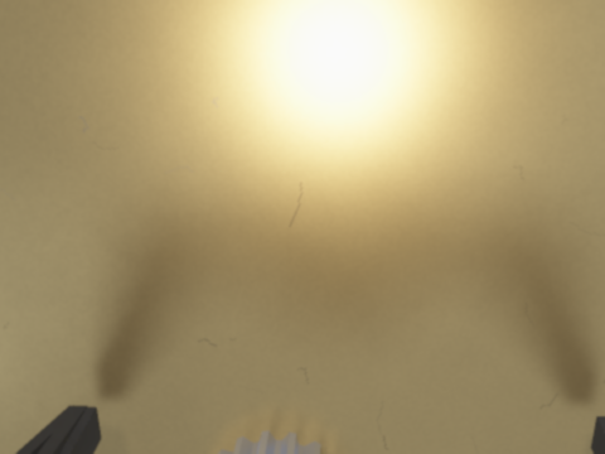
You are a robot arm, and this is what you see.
The estimated depth of the spot at pixel [387, 230] from the camera is 11.1 centimeters.
The distance from the camera to the spot at pixel [106, 179] is 11.1 centimeters.
As the crow flies, the spot at pixel [106, 179] to the spot at pixel [266, 269] is 3.0 centimeters.
The distance between the lens and the spot at pixel [265, 169] is 10.9 centimeters.
